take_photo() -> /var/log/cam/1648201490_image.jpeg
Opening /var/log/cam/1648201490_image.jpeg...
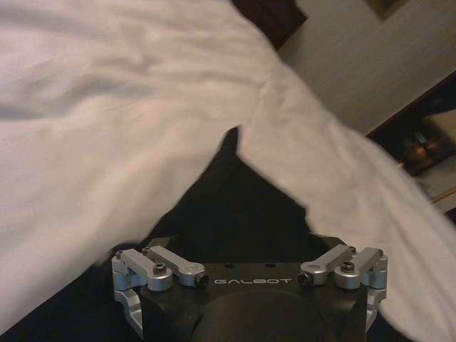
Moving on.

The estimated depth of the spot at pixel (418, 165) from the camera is 7.3 ft.
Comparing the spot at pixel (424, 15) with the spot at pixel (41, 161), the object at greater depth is the spot at pixel (424, 15).
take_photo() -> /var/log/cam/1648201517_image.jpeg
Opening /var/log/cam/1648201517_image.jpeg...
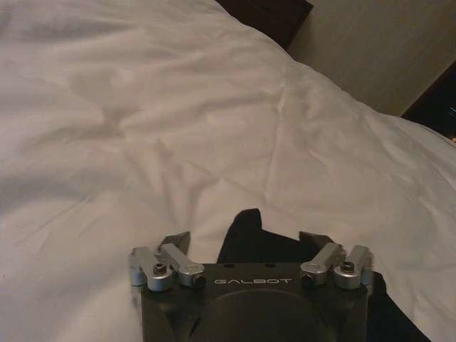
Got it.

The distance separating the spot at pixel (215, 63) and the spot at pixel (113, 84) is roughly 0.9 ft.
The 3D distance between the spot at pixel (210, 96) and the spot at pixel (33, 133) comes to 0.8 ft.
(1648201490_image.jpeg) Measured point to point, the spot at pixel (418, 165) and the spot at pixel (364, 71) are 4.6 ft apart.
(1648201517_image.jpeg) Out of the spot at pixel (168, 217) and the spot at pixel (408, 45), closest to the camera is the spot at pixel (168, 217).
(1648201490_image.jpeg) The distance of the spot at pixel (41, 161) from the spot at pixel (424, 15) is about 12.1 ft.
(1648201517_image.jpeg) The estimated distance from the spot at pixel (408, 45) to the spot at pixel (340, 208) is 10.7 ft.
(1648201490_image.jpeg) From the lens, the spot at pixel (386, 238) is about 2.2 ft away.
